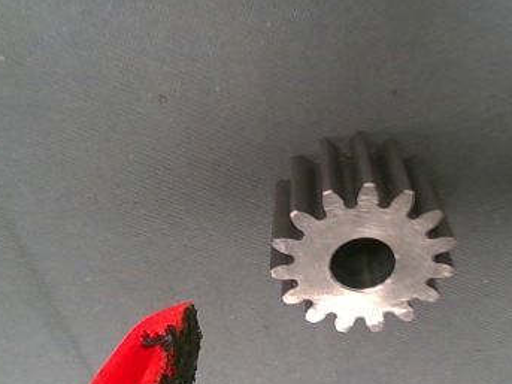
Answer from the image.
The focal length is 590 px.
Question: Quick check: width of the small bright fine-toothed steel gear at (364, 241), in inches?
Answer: approximately 1.6 in

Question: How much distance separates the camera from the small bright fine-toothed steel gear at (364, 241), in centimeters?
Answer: approximately 14.2 cm

